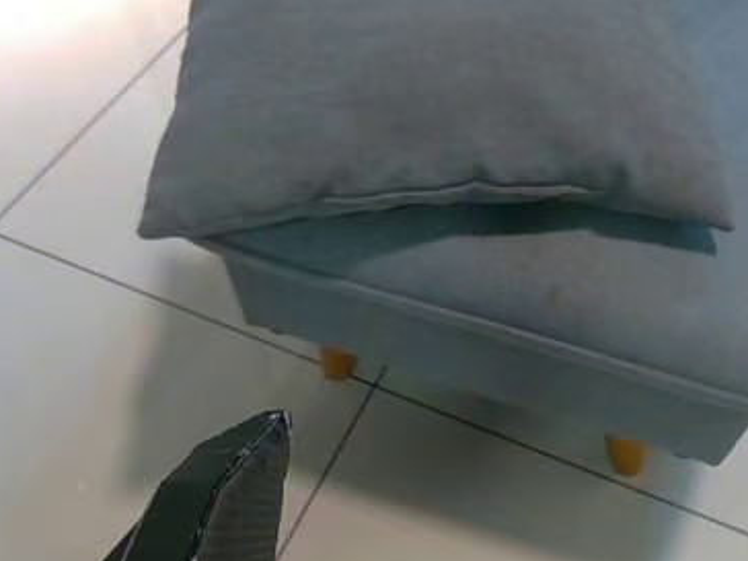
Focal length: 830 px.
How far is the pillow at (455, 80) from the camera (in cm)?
54.8
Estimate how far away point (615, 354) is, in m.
0.53
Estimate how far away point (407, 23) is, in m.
0.55
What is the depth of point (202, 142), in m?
0.53
